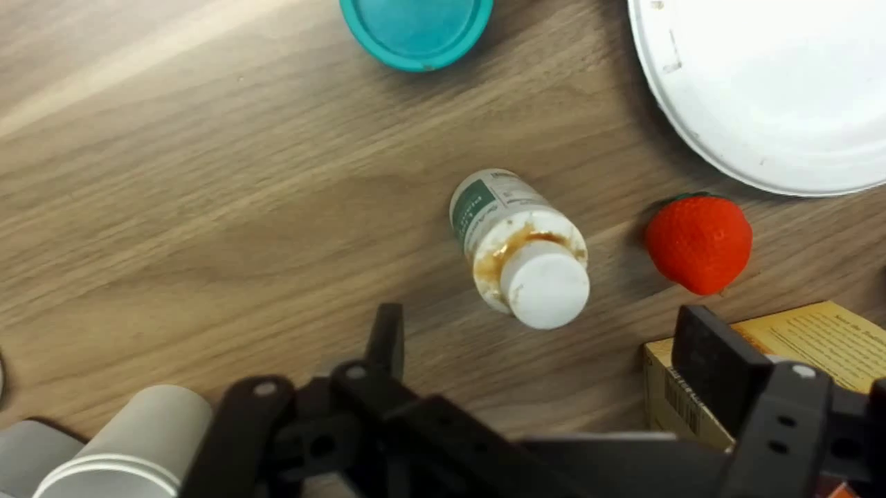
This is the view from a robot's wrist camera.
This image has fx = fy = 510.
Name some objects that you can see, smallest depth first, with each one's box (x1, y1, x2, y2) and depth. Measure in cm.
white plastic bottle: [450, 169, 590, 329]; 15.9 cm
teal plastic lid: [341, 0, 493, 72]; 17.2 cm
white cup: [33, 385, 212, 498]; 21.5 cm
red strawberry: [645, 192, 752, 295]; 22.2 cm
white plate: [628, 0, 886, 196]; 24.2 cm
gray plastic object: [0, 421, 84, 498]; 24.3 cm
yellow box: [644, 302, 886, 450]; 25.9 cm

